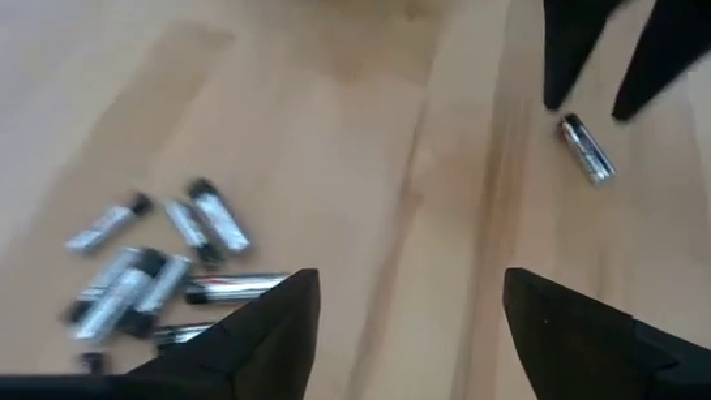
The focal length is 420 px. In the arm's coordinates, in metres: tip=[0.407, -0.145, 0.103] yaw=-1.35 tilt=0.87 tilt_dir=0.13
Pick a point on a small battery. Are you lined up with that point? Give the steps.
Small battery: at (118, 218)
Going straight down, the gripper lands at: (376, 368)
Error right in the picture ≈ -0.138 m
Error up in the picture ≈ 0.072 m
Picture right, in the arm's axes = (cos(yaw), sin(yaw)) = (cos(-1.35), sin(-1.35)) = (0.219, -0.976)
Picture up, in the arm's axes = (-sin(yaw), cos(yaw)) = (0.976, 0.219)
Move = error right × picture right + error up × picture up = -0.138 × (0.219, -0.976) + 0.072 × (0.976, 0.219) = (0.040, 0.150) m
New position = tip + move = (0.407, -0.145) + (0.040, 0.150) = (0.447, 0.005) m
Distance to move = √(0.040² + 0.150²) = 0.155 m
Lined up (within 0.02 m)? 0.155 ≥ 0.02, so no
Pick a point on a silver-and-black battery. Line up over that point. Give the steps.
Silver-and-black battery: at (590, 155)
Going straight down, the gripper lands at: (376, 368)
Error right in the picture ≈ 0.136 m
Error up in the picture ≈ 0.129 m
Picture right, in the arm's axes = (cos(yaw), sin(yaw)) = (cos(-1.35), sin(-1.35)) = (0.219, -0.976)
Picture up, in the arm's axes = (-sin(yaw), cos(yaw)) = (0.976, 0.219)
Move = error right × picture right + error up × picture up = 0.136 × (0.219, -0.976) + 0.129 × (0.976, 0.219) = (0.156, -0.104) m
New position = tip + move = (0.407, -0.145) + (0.156, -0.104) = (0.563, -0.249) m
Distance to move = √(0.156² + (-0.104)²) = 0.187 m
Lined up to begin with (within 0.02 m)? 0.187 ≥ 0.02, so no
